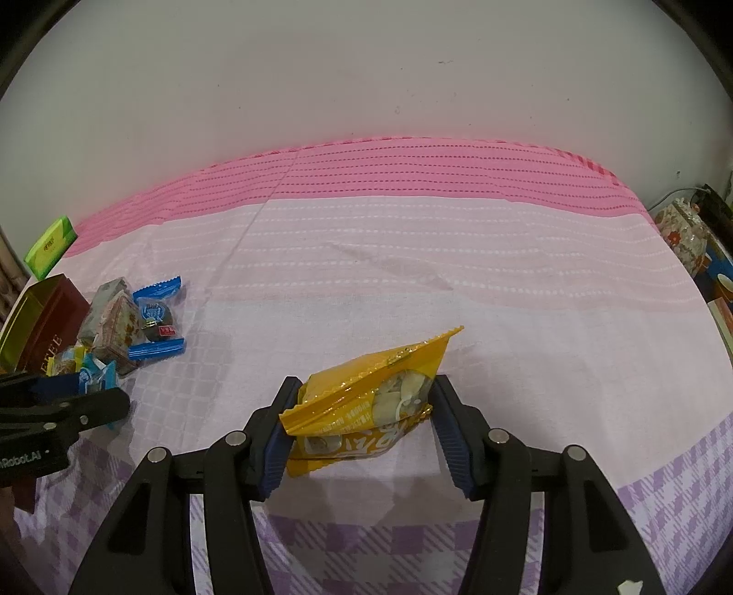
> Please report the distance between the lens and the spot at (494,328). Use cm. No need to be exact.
roughly 13cm
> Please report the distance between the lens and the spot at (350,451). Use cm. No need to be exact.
roughly 10cm
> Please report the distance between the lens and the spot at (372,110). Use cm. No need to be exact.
roughly 29cm
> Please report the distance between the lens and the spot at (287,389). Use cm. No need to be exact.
roughly 10cm
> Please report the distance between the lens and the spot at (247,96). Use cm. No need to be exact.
roughly 27cm
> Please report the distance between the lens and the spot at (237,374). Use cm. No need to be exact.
roughly 13cm
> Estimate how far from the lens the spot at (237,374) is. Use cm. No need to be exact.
roughly 13cm
